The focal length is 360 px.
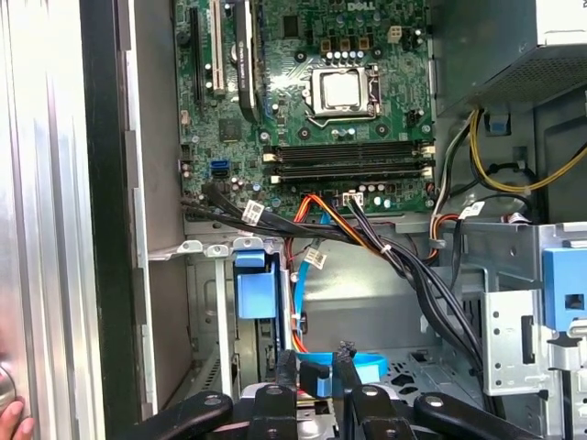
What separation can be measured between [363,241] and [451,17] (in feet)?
0.711

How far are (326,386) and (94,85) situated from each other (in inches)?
7.60

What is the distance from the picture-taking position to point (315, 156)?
0.345 meters

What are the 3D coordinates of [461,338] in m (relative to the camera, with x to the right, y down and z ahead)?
(0.116, 0.079, 0.247)

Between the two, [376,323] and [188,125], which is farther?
[376,323]

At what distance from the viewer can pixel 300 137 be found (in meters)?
0.352

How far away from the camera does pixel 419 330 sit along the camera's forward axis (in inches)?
14.73

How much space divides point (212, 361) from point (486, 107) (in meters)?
0.354

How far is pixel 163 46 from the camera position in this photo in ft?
1.052

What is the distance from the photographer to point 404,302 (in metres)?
0.375

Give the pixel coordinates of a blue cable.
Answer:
(362, 368)

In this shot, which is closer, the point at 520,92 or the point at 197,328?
the point at 520,92

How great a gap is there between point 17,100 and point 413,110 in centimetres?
39.6

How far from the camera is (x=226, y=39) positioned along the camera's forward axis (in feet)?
1.150

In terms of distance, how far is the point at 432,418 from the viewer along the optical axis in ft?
0.328

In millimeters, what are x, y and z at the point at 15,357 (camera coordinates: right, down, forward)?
(-288, 139, 371)

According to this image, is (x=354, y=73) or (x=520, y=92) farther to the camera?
(x=354, y=73)

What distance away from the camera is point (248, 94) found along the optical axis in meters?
0.284
